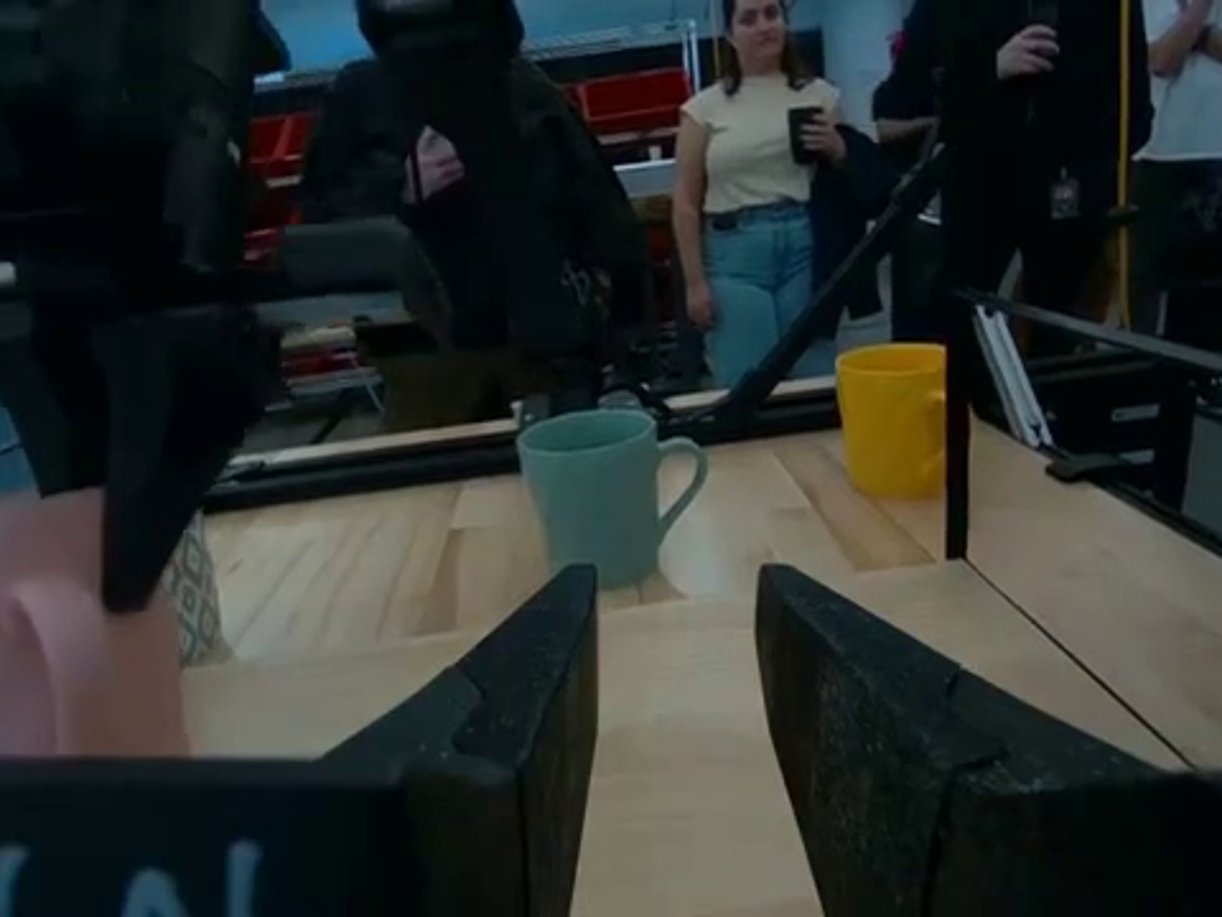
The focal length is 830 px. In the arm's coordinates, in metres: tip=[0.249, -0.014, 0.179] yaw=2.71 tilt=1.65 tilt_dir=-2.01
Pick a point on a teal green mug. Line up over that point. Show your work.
Teal green mug: pixel (591, 454)
Spot straight below the gripper: below the image
Offset right in the image ≈ -0.037 m
Offset up in the image ≈ 0.385 m
Image right, in the arm's axes = (cos(yaw), sin(yaw)) = (cos(2.71), sin(2.71)) = (-0.908, 0.418)
Image up, in the arm's axes = (-sin(yaw), cos(yaw)) = (-0.418, -0.908)
Move = offset right · image right + offset up · image up = -0.037 · (-0.908, 0.418) + 0.385 · (-0.418, -0.908) = (-0.127, -0.365) m
Target = tip + move = (0.249, -0.014) + (-0.127, -0.365) = (0.122, -0.379) m
Distance to move = √((-0.127)² + (-0.365)²) = 0.386 m
Lined up already (within 0.02 m)? 0.386 ≥ 0.02, so no
